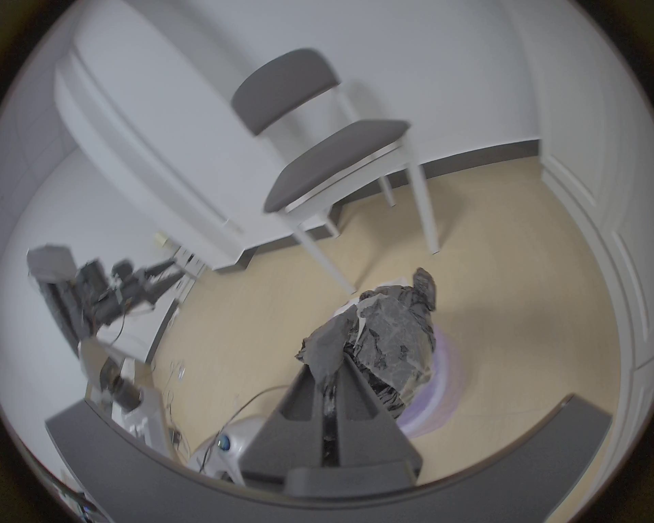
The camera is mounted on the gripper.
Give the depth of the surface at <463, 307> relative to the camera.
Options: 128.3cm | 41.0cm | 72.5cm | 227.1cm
41.0cm
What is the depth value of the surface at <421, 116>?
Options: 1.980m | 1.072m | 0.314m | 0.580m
0.580m
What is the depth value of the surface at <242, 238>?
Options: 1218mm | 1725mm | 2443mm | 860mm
1218mm
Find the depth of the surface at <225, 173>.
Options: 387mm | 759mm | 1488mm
759mm
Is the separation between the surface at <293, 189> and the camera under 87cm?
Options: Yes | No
Yes
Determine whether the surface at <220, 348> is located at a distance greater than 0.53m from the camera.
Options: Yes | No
Yes
